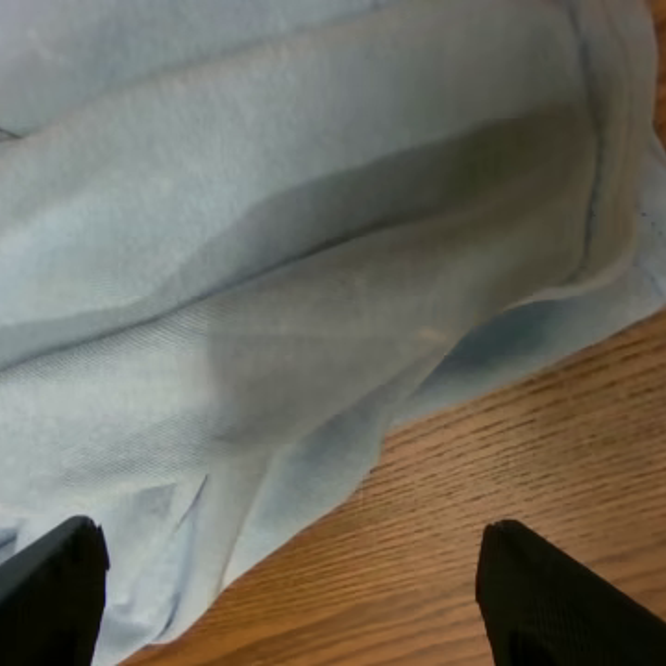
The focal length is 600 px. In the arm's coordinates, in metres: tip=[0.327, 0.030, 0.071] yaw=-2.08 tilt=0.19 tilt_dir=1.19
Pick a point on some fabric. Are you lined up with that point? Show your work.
Fabric: at (178, 234)
Spot straight below the gripper: (336, 372)
Gap right in the picture ≈ -0.040 m
Gap up in the picture ≈ 0.030 m
Picture right, in the arm's axes = (cos(yaw), sin(yaw)) = (cos(-2.08), sin(-2.08)) = (-0.487, -0.873)
Picture up, in the arm's axes = (-sin(yaw), cos(yaw)) = (0.873, -0.487)
Move = gap right * picture right + gap up * picture up = -0.040 * (-0.487, -0.873) + 0.030 * (0.873, -0.487) = (0.046, 0.020) m
Target = tip + move = (0.327, 0.030) + (0.046, 0.020) = (0.373, 0.050) m
Length of the move = sqrt(0.046^2 + 0.020^2) = 0.050 m
Lined up (within 0.02 m)? 0.050 >= 0.02, so no
